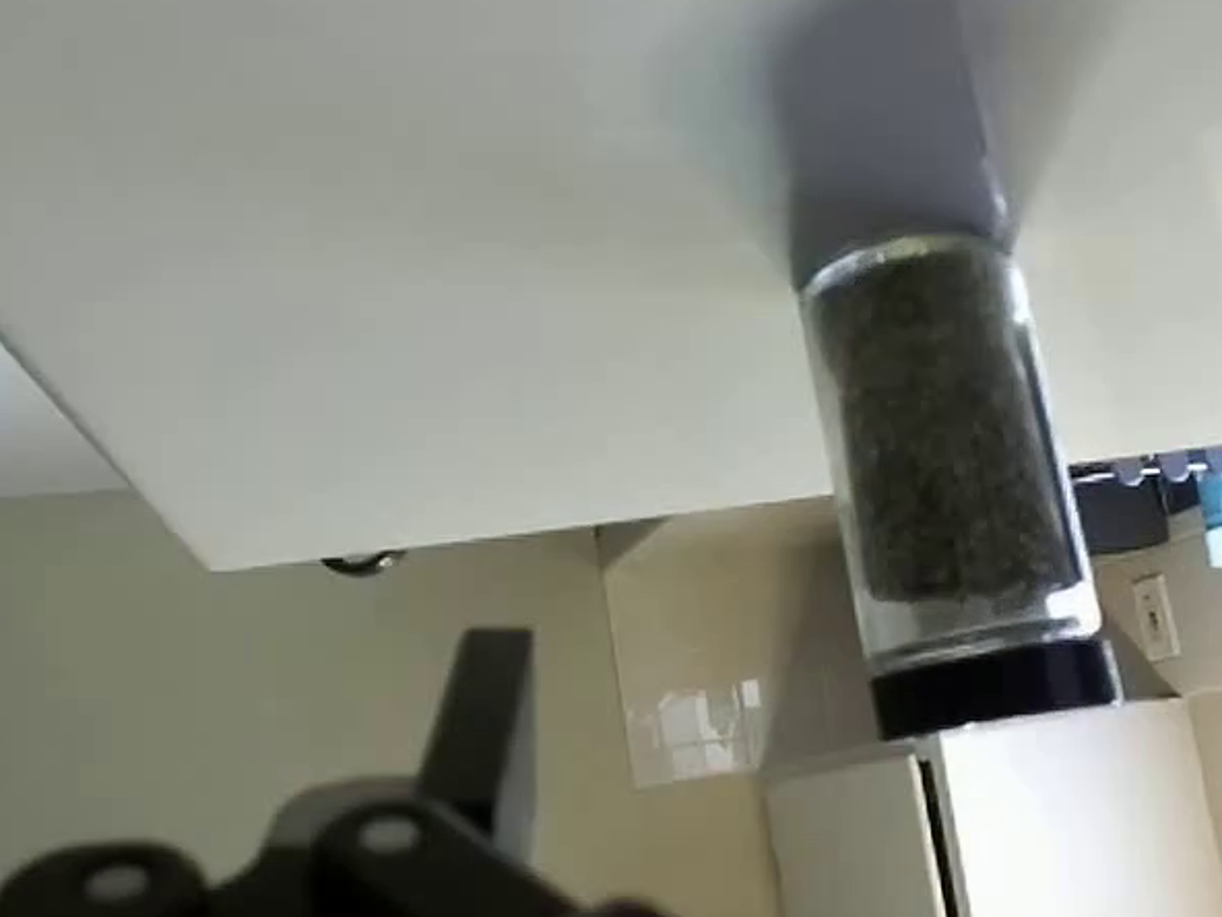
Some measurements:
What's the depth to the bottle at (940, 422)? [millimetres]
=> Roughly 266 mm from the viewpoint.
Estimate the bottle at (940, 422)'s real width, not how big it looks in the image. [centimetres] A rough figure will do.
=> I'd say 4 cm.
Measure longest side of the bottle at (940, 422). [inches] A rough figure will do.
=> close to 3 in
